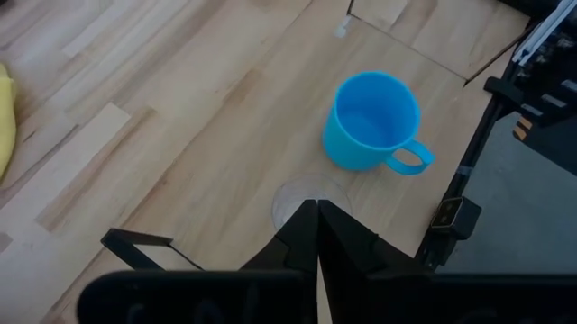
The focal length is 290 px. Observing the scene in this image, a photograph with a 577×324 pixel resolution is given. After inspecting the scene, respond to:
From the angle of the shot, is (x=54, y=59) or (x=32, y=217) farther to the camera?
(x=54, y=59)

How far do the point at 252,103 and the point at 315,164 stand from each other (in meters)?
0.143

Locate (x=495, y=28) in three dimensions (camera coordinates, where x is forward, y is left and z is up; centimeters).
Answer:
(51.5, -36.5, 24.4)

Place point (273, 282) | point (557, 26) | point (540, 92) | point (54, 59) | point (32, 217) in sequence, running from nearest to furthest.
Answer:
point (273, 282) → point (32, 217) → point (54, 59) → point (557, 26) → point (540, 92)

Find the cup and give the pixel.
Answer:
(302,194)

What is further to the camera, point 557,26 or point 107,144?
point 557,26

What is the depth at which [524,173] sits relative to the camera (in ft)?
4.050

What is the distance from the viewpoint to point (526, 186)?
1.222m

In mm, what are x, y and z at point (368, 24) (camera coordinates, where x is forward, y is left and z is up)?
(437, -117, 211)

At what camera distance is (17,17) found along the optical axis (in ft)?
1.485

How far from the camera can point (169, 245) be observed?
1.038 feet

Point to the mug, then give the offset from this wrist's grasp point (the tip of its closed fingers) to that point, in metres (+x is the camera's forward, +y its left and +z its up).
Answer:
(374, 121), offset (0.249, -0.093, 0.072)

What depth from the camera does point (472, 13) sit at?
521 mm

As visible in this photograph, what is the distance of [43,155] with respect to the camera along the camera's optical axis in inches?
15.40

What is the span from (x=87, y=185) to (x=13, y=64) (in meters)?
0.231

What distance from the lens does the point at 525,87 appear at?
1.768 feet

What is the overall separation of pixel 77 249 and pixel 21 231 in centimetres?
7.6

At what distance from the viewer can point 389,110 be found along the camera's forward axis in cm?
33.0

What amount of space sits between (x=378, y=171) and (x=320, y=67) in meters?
0.165
